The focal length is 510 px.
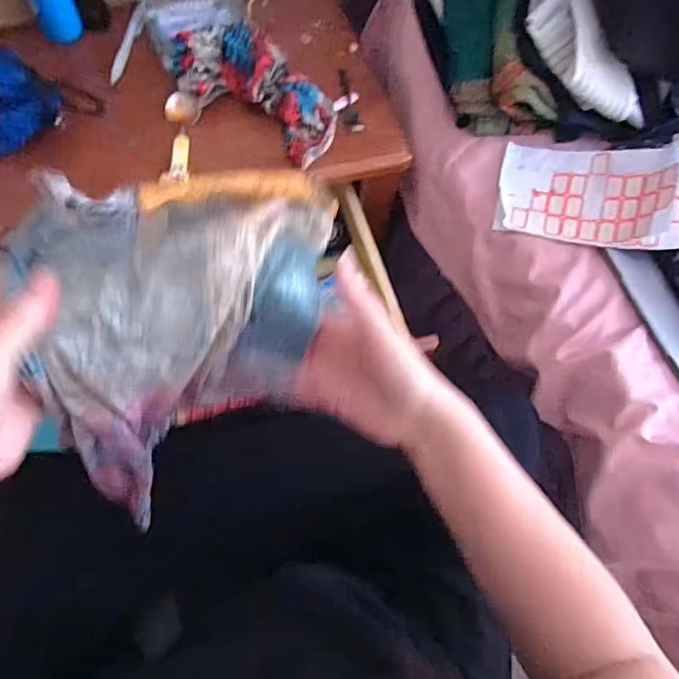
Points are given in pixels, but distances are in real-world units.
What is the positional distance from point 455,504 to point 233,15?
645mm

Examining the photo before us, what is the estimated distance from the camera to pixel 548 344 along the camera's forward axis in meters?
0.570

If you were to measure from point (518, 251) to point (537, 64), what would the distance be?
0.211m

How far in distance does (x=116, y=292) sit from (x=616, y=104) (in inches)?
23.38

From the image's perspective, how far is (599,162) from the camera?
603 mm

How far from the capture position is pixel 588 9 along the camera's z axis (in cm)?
53.6

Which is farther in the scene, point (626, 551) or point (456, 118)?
point (456, 118)

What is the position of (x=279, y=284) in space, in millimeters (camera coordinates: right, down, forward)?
(-36, -32, 299)

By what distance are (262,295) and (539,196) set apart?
1.458ft

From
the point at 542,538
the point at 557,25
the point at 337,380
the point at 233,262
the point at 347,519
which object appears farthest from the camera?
the point at 557,25

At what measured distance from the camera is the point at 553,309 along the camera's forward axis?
1.889 feet

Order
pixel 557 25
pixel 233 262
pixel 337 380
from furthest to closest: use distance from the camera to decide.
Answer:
pixel 557 25 → pixel 337 380 → pixel 233 262

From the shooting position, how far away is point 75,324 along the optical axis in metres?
0.271

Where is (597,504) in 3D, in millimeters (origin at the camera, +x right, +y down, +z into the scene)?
(274, 176, 547)

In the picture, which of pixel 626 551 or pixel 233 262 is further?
pixel 626 551

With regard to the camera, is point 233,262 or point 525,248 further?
point 525,248

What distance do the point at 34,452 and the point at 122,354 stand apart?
0.227m

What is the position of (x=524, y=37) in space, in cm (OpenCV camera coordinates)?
(20.7, -33.9, 57.8)

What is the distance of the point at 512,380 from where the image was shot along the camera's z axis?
0.683 metres

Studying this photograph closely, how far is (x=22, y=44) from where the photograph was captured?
611 millimetres

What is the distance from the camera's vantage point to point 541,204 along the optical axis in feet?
1.993

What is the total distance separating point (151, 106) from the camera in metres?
0.596

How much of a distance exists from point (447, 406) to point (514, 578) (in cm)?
10.8
